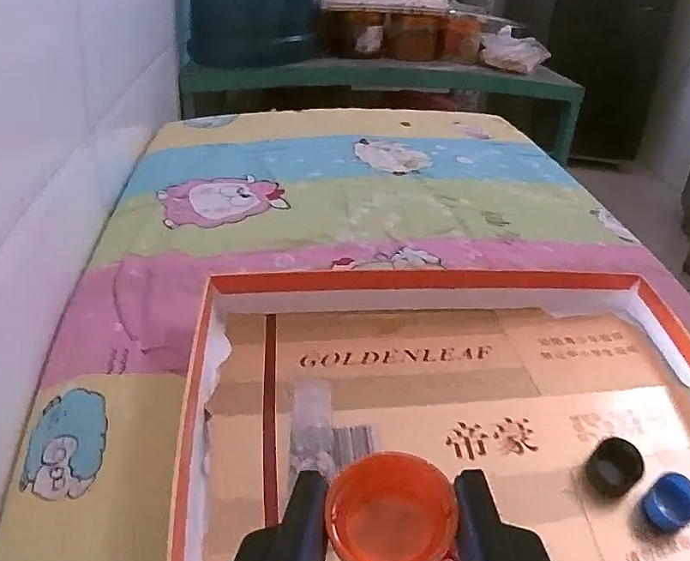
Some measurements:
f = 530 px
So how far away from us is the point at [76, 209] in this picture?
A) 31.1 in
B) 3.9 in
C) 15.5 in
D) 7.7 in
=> C
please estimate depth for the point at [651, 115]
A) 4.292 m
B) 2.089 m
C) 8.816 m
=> B
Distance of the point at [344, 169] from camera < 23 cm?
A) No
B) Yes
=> A
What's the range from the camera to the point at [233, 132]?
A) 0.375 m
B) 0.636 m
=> B
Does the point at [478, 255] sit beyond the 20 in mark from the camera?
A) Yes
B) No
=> B
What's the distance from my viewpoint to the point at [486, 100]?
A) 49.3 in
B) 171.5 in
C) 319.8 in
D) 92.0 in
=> D
